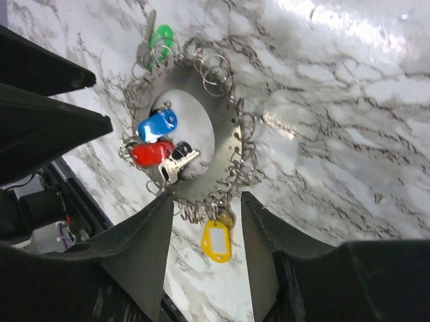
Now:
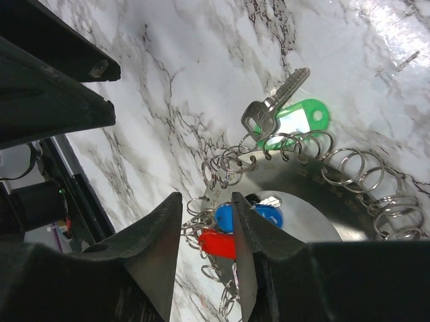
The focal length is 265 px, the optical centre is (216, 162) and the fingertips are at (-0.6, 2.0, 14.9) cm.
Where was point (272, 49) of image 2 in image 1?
[137, 9]
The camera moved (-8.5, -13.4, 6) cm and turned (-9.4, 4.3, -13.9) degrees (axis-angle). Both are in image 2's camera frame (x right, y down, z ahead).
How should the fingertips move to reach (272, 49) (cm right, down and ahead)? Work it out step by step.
Same point in image 1: (137, 9)
Lens distortion: small
Without the rotation = (137, 9) rotated by (9.4, -4.3, 13.9) degrees = (155, -80)
Parallax in y = -80 - 49 = -129 px
Pixels from centre = -80 - 162 = -242 px
Depth = (focal length · move down - pixels from centre · move ahead) / parallax = (265 · (-13.4) - (-242) · 6) / (-129) = (-3551 - (-1452)) / (-129) = -2099 / (-129) = 16.3 cm
Right of the camera = (x - centre x) · depth / focal length = (272 - 216) · 16.3 / 265 = 3.4 cm
Down from the camera = (y - centre y) · depth / focal length = (49 - 162) · 16.3 / 265 = -7.0 cm
From the fingertips = (right, down, depth) - fingertips = (3.4, -7.0, 16.3) - (-0.6, 2.0, 14.9) = (4.0, -9.0, 1.4) cm
Between the fingers? no
